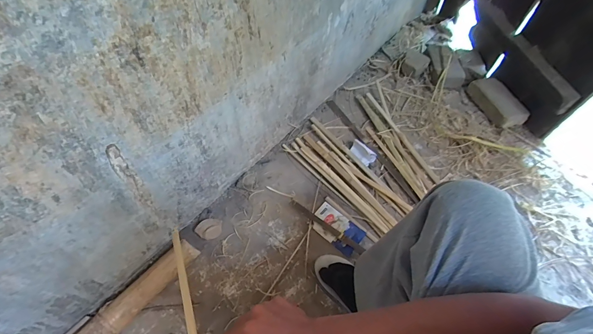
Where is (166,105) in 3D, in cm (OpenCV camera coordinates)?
(-24.6, -11.6, 56.9)

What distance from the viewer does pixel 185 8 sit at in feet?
1.61

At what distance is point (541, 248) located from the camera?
32.99 inches

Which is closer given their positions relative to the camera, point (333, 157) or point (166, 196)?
point (166, 196)

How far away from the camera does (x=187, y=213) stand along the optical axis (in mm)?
827

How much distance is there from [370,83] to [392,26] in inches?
13.70

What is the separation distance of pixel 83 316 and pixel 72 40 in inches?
25.38

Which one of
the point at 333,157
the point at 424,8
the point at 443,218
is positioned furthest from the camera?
the point at 424,8

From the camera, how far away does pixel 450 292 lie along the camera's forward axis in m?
0.40

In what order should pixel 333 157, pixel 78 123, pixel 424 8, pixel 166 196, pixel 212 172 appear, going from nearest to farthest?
pixel 78 123 < pixel 166 196 < pixel 212 172 < pixel 333 157 < pixel 424 8

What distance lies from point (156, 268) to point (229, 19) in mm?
594

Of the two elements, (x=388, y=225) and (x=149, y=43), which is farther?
(x=388, y=225)

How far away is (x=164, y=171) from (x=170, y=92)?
0.617 feet

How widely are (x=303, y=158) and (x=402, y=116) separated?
16.28 inches

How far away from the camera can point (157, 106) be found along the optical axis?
552mm

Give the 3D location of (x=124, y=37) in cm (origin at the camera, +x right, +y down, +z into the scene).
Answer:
(-25.3, -19.0, 44.1)

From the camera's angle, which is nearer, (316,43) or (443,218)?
(443,218)

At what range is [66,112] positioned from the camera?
1.418ft

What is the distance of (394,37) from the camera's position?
137.0 cm

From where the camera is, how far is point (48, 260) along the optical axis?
54.5cm

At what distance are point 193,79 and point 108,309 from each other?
548 mm

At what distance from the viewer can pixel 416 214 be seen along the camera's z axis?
45.3cm

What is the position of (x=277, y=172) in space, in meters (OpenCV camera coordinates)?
(-0.062, 0.018, 0.956)
